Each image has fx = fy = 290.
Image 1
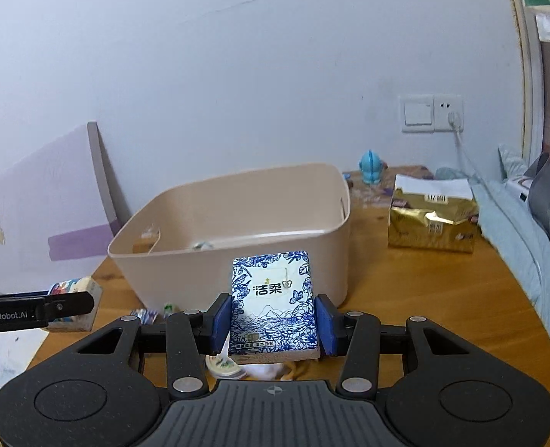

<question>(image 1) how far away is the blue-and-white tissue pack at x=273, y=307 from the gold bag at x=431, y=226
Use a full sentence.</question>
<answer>The gold bag at x=431, y=226 and the blue-and-white tissue pack at x=273, y=307 are 12.0in apart.</answer>
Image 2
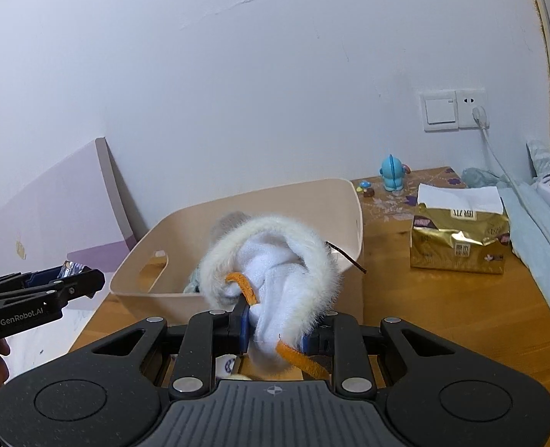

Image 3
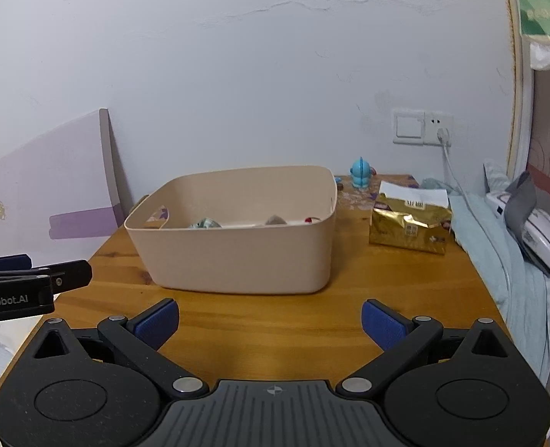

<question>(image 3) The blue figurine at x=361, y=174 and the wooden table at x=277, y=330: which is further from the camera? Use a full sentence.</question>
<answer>From the camera's viewpoint, the farther of the blue figurine at x=361, y=174 and the wooden table at x=277, y=330 is the blue figurine.</answer>
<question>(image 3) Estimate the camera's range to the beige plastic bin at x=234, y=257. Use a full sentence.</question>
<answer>Looking through the camera, the beige plastic bin at x=234, y=257 is about 13.5in away.</answer>
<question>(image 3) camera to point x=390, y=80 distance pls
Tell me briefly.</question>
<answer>In camera coordinates, point x=390, y=80 has a depth of 23.8in.</answer>
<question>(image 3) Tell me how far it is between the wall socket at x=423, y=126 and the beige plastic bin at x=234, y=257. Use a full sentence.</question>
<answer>The real-world distance between the wall socket at x=423, y=126 and the beige plastic bin at x=234, y=257 is approximately 23.8in.</answer>
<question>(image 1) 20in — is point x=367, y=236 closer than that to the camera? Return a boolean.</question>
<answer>True</answer>
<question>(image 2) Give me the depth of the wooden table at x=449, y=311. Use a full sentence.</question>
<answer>Along the camera's viewing axis, the wooden table at x=449, y=311 is 10.7in out.</answer>
